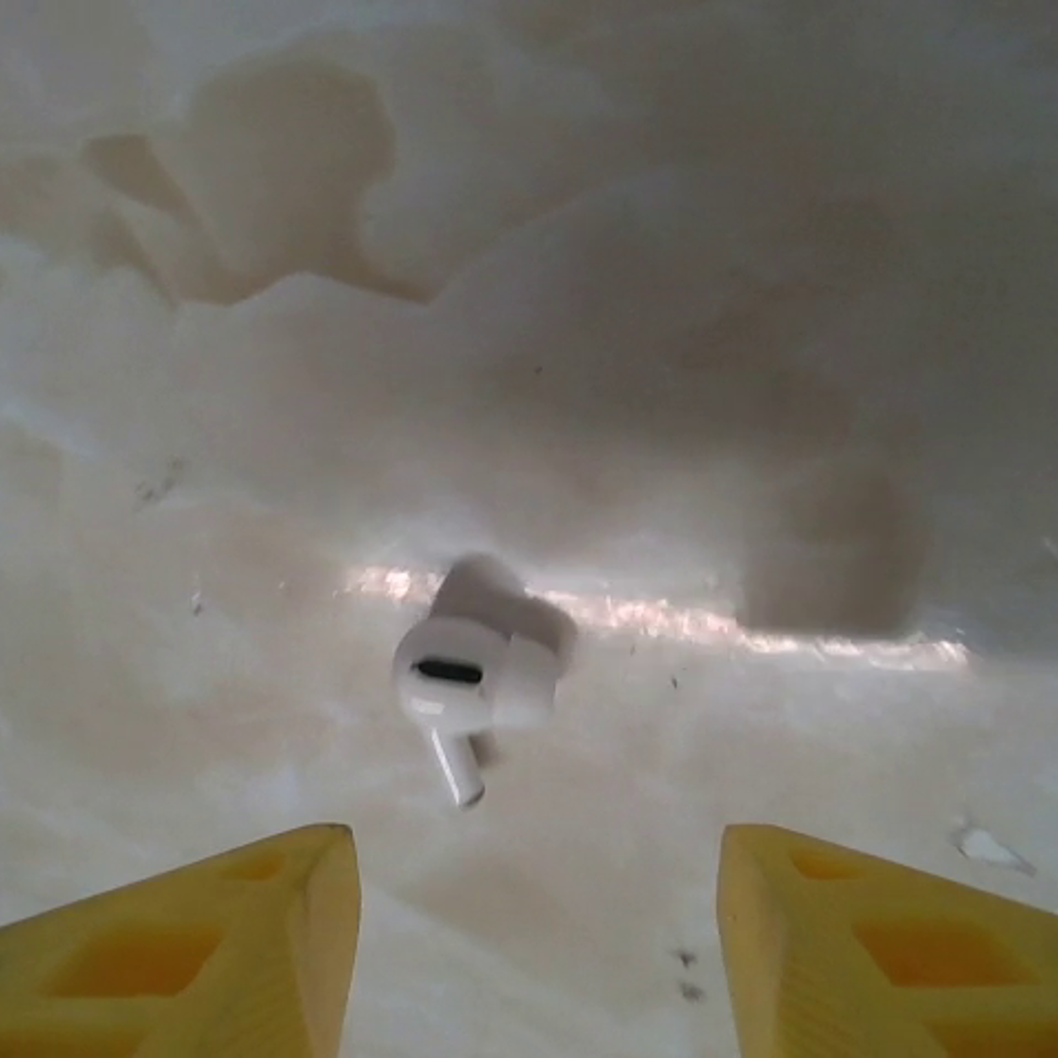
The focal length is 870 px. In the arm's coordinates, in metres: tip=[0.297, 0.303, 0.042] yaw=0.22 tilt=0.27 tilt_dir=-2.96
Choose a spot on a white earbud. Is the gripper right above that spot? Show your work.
White earbud: pixel (474, 671)
Where the gripper would land: (600, 692)
Error right in the image ≈ -0.018 m
Error up in the image ≈ 0.004 m
Image right, in the arm's axes = (cos(yaw), sin(yaw)) = (cos(0.22), sin(0.22)) = (0.976, 0.218)
Image up, in the arm's axes = (-sin(yaw), cos(yaw)) = (-0.218, 0.976)
Move = error right × image right + error up × image up = -0.018 × (0.976, 0.218) + 0.004 × (-0.218, 0.976) = (-0.018, 0.000) m
Target = tip + move = (0.297, 0.303) + (-0.018, 0.000) = (0.279, 0.303) m
Length of the move = √((-0.018)² + 0.000²) = 0.018 m
Lined up (within 0.02 m)? 0.018 < 0.02, so yes
